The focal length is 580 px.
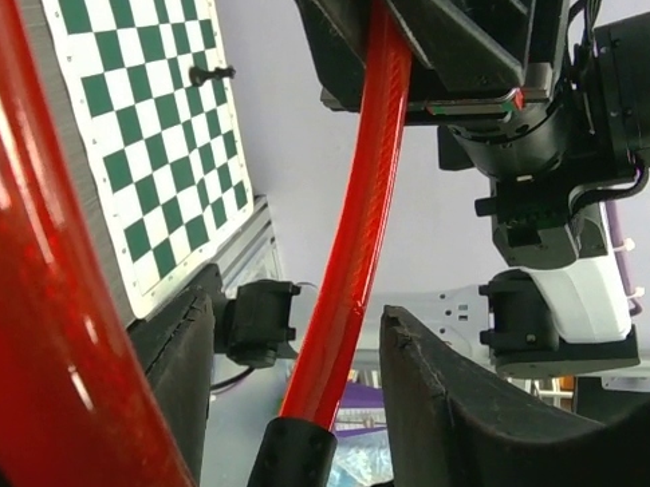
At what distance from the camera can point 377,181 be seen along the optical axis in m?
0.15

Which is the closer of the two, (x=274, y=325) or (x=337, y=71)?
(x=337, y=71)

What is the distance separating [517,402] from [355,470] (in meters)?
1.04

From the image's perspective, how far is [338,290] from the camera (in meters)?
0.14

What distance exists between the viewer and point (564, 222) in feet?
0.95

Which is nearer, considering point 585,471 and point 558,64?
point 585,471

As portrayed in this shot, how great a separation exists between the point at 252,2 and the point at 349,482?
820 mm

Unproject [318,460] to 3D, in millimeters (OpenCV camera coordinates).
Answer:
(-1, 44, 117)

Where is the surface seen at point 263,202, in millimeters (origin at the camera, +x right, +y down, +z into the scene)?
(-98, -65, 920)

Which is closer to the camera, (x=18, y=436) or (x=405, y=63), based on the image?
(x=18, y=436)

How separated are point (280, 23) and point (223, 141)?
183 millimetres

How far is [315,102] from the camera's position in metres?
0.84

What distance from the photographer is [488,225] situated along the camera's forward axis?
858 millimetres

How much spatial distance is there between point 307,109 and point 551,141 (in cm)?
61.7

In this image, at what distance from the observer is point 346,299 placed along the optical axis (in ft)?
0.45

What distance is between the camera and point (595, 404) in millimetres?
1007

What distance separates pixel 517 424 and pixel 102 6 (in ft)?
1.95

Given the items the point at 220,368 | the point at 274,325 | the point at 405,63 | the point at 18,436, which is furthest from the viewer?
the point at 220,368

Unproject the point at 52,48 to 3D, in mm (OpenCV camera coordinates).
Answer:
(-233, -167, 486)

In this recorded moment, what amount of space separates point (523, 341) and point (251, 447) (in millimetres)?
479

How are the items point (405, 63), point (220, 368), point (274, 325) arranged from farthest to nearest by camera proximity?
point (220, 368) > point (274, 325) > point (405, 63)

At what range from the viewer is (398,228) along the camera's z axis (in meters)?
0.90

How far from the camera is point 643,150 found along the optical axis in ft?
0.86
